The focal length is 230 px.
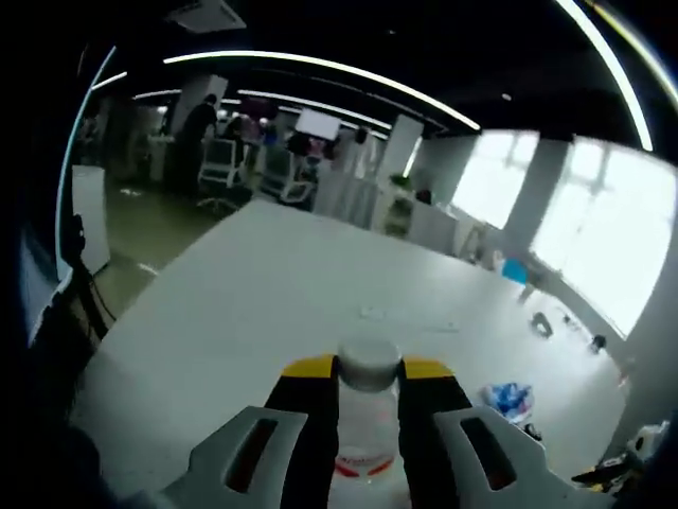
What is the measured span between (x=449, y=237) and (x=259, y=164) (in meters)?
3.485

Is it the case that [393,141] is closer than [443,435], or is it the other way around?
[443,435]

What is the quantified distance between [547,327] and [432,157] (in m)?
5.451

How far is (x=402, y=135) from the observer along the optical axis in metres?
4.855

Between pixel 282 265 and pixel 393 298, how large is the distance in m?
0.297

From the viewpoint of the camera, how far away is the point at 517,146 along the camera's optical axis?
8.446ft

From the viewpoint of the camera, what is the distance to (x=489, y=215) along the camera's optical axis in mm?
3069

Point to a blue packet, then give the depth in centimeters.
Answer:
(510, 400), 31.6 centimeters

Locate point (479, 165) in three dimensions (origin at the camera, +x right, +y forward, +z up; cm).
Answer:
(220.0, 350.4, 176.2)

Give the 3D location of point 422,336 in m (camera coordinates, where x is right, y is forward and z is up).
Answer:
(0.138, 0.475, -0.170)

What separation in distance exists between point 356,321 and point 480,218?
11.550 feet

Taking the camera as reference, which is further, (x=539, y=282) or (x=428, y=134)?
(x=428, y=134)

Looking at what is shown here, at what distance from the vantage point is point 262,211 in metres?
0.803

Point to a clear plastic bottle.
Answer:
(367,424)

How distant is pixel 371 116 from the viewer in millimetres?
4948

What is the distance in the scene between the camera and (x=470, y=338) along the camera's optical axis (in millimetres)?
524

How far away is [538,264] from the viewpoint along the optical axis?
204.3 centimetres

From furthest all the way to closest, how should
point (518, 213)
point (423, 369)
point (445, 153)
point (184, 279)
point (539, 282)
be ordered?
point (445, 153) → point (518, 213) → point (539, 282) → point (184, 279) → point (423, 369)

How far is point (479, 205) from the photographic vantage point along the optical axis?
10.987ft
